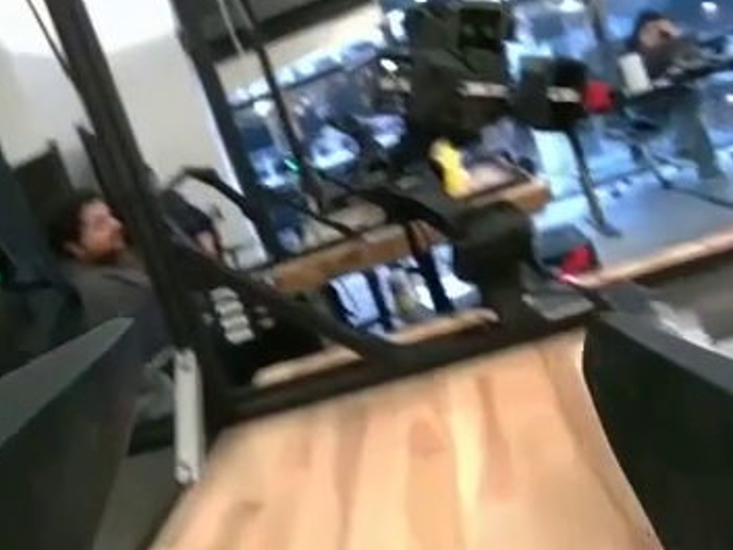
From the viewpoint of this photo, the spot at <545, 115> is 22.3 in away.
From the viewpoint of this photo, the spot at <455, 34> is 23.2 in away.
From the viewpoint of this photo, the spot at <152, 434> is 33.1 in away.
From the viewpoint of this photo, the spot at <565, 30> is 158.8 in away.
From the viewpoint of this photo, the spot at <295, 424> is 29.5 in away.
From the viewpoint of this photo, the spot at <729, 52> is 148.5 in away.
